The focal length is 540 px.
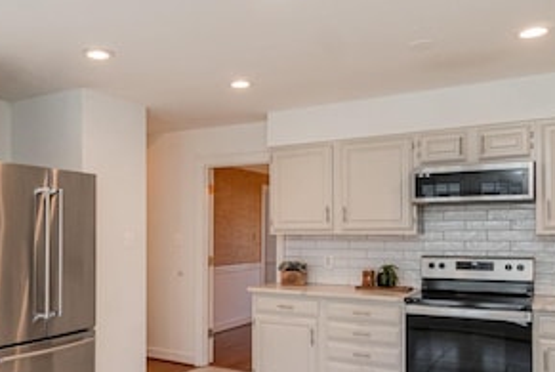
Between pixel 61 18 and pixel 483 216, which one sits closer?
pixel 61 18

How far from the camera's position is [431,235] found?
4382mm

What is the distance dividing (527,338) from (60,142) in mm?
3539

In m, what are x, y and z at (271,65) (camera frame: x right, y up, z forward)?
(-0.06, 0.76, 3.59)

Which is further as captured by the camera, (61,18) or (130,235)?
(130,235)

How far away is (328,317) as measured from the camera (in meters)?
4.12

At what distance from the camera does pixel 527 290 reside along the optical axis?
3997 mm

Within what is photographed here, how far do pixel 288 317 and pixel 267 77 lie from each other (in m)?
1.88

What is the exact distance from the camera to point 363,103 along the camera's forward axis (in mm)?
4549

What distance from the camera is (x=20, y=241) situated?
3.10 metres

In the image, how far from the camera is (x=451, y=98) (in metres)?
4.24

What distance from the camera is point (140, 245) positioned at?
4.39 m

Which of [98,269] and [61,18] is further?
[98,269]

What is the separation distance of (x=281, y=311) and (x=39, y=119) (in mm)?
2509

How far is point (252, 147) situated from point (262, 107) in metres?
0.69

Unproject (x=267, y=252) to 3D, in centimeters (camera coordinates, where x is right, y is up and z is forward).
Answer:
(-20, -115, 892)

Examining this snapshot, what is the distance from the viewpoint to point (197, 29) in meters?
2.94

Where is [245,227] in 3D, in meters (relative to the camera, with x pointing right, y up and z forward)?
(-0.53, -0.67, 8.10)

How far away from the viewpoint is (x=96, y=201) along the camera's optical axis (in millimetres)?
3852

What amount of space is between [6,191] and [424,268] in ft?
10.1

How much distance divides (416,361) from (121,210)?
8.17 ft
